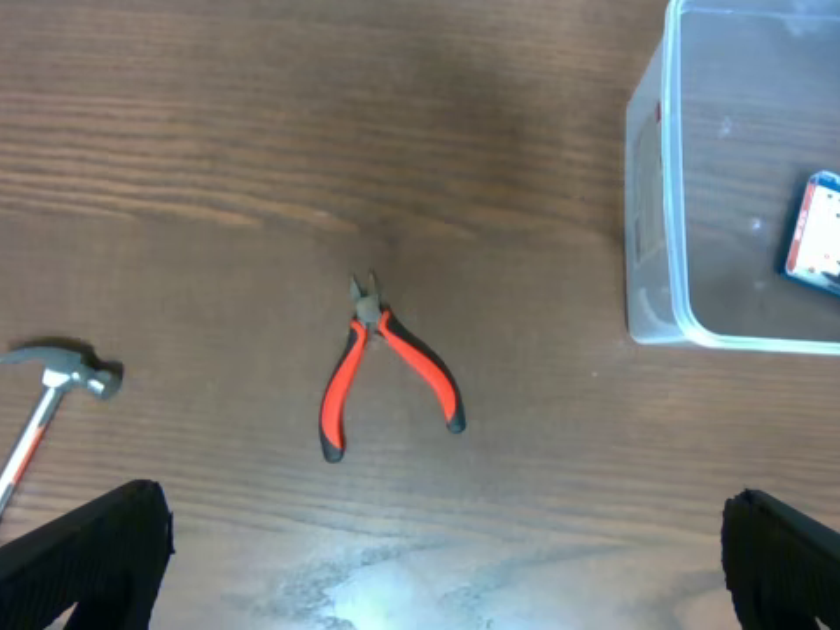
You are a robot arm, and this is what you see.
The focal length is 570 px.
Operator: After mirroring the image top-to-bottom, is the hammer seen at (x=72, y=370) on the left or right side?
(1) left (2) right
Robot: (1) left
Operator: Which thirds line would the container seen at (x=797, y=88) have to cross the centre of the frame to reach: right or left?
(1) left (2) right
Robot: (1) left
